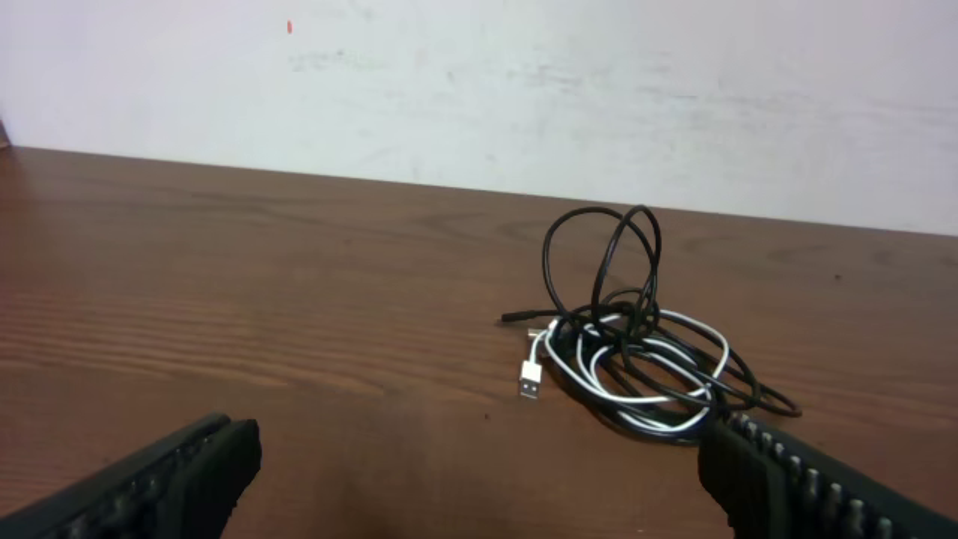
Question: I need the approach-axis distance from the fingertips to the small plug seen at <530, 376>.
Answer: 194 millimeters.

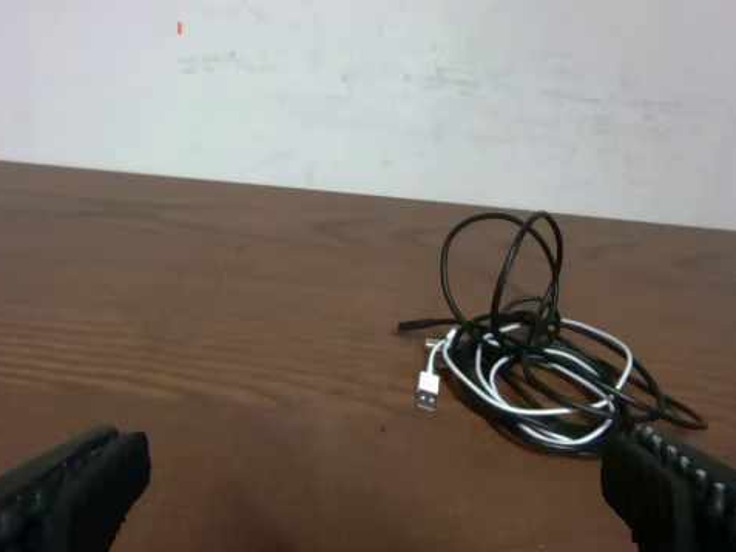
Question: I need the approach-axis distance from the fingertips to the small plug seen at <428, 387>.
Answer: 194 millimeters.

